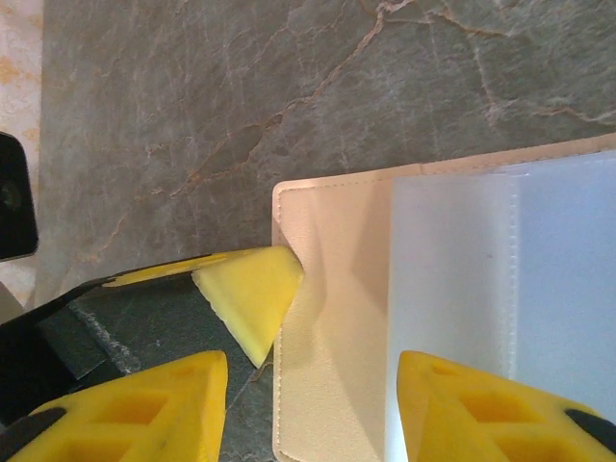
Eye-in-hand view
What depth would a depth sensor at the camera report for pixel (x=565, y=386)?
about 3.5 inches

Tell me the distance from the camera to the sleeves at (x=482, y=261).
about 4.0 inches

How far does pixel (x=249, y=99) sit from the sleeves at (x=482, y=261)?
about 4.8 inches

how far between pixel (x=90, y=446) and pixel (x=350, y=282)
about 3.4 inches

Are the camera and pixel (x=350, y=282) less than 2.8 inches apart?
no

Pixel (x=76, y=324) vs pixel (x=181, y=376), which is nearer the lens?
pixel (x=181, y=376)

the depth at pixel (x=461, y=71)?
about 4.2 inches

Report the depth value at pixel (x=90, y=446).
about 2.3 inches

